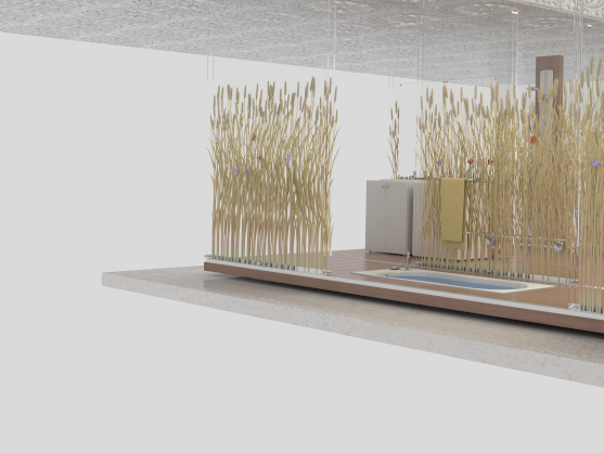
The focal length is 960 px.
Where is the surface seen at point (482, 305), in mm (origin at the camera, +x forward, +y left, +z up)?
(7052, -1325, -579)

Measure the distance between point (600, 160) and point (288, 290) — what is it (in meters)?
3.33

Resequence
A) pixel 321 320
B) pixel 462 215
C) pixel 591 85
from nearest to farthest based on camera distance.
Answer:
pixel 591 85
pixel 321 320
pixel 462 215

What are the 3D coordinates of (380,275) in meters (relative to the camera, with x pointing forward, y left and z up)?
(8.34, -0.68, -0.43)

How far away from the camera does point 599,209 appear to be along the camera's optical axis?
246 inches

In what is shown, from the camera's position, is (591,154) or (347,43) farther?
(347,43)

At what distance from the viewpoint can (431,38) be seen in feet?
29.5

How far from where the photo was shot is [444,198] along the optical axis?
8.81 metres

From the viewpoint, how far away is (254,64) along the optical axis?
9025 millimetres

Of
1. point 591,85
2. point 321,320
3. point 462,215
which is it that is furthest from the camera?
point 462,215

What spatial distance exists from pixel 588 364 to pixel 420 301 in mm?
2099

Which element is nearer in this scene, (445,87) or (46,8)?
(445,87)

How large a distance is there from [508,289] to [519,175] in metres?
1.25

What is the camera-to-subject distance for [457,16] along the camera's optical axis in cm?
872

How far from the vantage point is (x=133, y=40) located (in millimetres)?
14709

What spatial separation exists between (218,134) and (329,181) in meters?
1.62

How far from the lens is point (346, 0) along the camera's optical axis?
415 inches

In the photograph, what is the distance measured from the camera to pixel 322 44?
828 centimetres

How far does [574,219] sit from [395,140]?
4871mm

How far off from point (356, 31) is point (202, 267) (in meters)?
4.44

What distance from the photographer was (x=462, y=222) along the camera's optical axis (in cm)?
865

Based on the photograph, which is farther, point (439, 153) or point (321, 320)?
point (439, 153)

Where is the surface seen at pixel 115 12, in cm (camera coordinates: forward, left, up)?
(1193, 230, 265)
